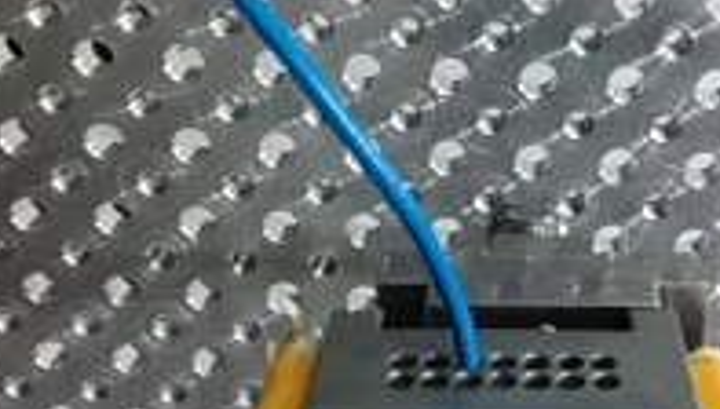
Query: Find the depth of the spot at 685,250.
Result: ~261 millimetres
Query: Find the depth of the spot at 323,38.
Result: ~250 millimetres
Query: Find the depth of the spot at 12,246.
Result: ~283 millimetres
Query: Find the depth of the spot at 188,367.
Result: ~292 millimetres
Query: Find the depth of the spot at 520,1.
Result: ~240 millimetres
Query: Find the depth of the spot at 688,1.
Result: ~235 millimetres
